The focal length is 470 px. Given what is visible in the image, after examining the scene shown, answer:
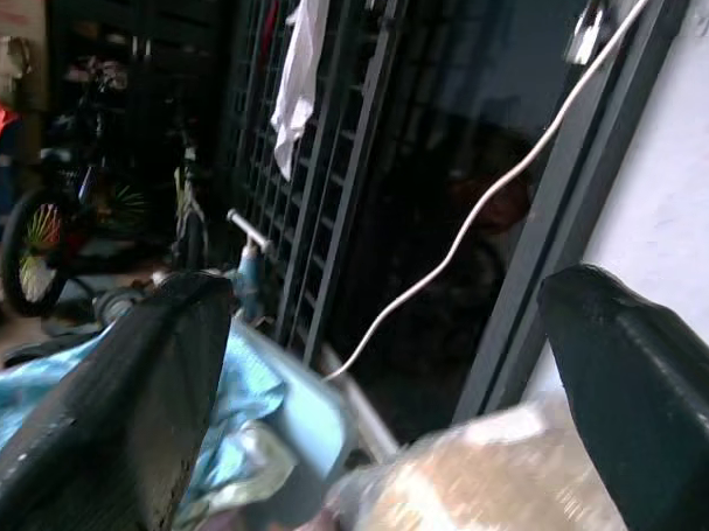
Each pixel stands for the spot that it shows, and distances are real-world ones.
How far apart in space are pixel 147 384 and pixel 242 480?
426 mm

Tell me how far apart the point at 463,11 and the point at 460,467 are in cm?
99.7

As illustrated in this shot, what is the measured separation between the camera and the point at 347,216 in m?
1.28

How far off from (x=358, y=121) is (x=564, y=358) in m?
1.21

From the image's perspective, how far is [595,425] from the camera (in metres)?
0.08

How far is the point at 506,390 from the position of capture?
767 millimetres

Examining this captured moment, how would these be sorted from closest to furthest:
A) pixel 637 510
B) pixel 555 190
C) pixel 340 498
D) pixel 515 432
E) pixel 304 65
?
pixel 637 510, pixel 515 432, pixel 340 498, pixel 555 190, pixel 304 65

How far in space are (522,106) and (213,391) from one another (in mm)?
873

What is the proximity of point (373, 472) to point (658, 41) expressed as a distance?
63.6 centimetres

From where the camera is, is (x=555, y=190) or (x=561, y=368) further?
(x=555, y=190)

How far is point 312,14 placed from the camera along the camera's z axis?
1127 millimetres

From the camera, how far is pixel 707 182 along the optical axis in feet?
1.83

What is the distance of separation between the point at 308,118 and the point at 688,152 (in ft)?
3.22

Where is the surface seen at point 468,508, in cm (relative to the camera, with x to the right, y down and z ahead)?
(4.1, 8.6, 16.9)

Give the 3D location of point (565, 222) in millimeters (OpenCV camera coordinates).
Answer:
(305, -63, 679)

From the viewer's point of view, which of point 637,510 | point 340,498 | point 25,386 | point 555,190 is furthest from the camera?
point 555,190

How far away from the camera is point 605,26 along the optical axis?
24.29 inches

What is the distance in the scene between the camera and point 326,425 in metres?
0.51

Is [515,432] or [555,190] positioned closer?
[515,432]

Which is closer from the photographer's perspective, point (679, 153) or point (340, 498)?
point (340, 498)

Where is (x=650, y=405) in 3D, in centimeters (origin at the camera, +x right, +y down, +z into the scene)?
(4.2, 2.0, 6.7)

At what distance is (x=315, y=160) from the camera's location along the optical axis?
135.5cm

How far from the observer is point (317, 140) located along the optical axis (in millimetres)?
1342
